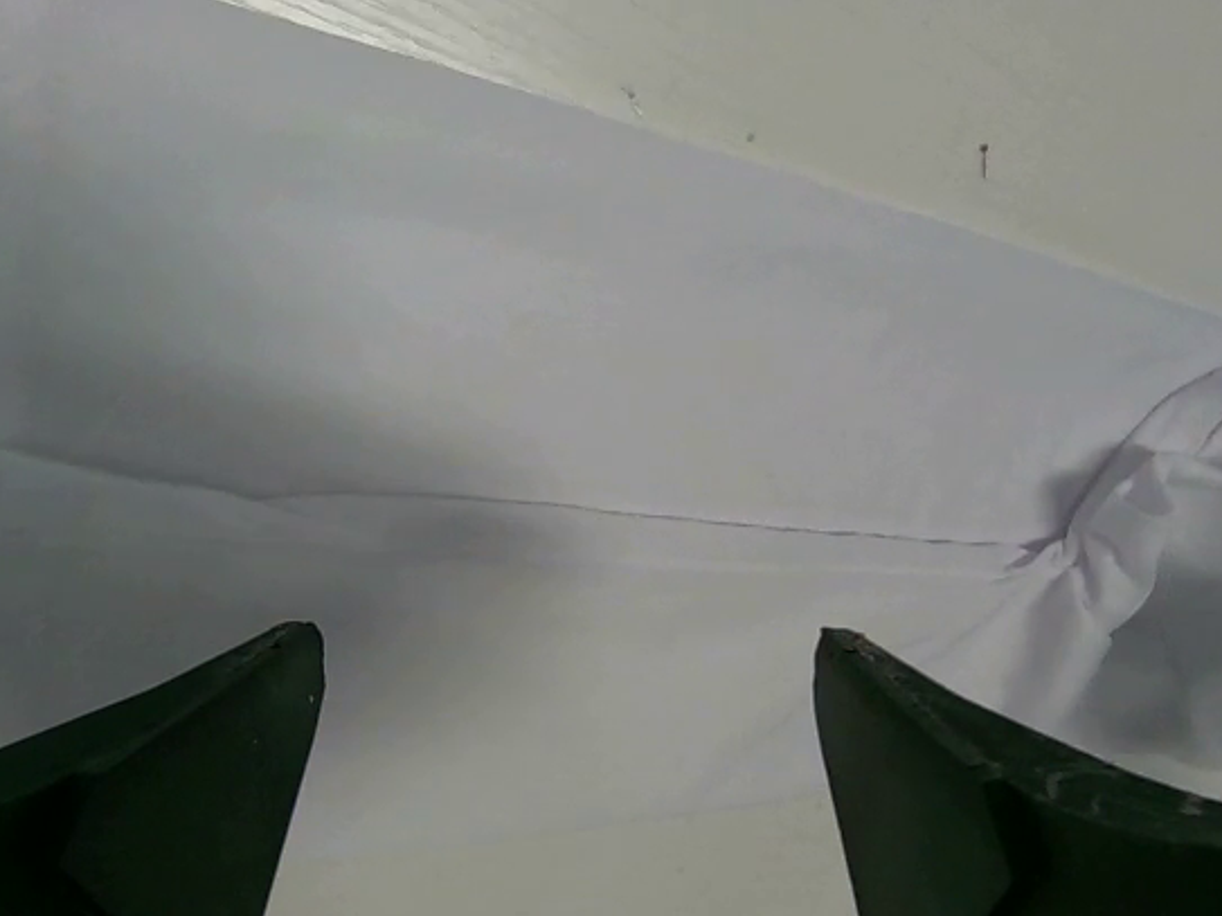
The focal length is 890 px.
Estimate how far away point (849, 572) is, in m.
0.31
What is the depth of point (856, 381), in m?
0.28
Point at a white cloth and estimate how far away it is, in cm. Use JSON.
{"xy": [284, 322], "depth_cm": 19.2}
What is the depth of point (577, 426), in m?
0.24
